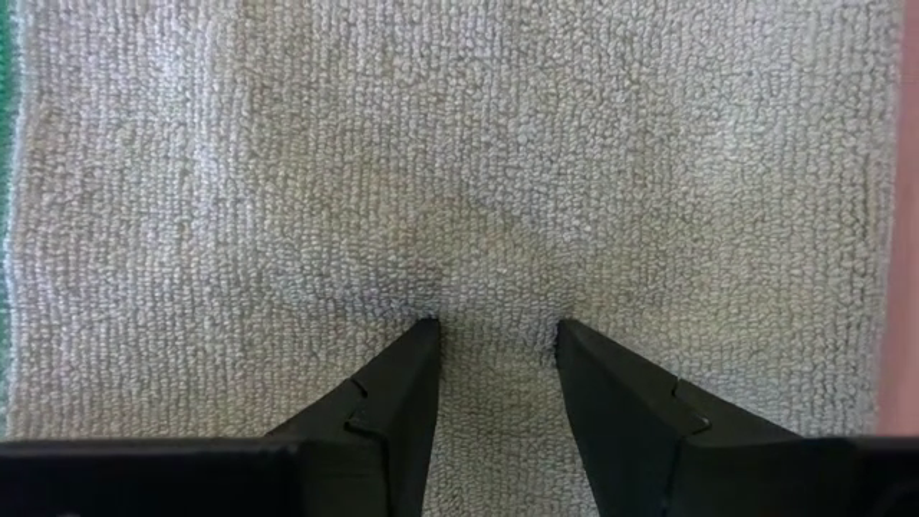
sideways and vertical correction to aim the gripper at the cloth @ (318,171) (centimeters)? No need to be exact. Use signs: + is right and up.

(-4, +4)

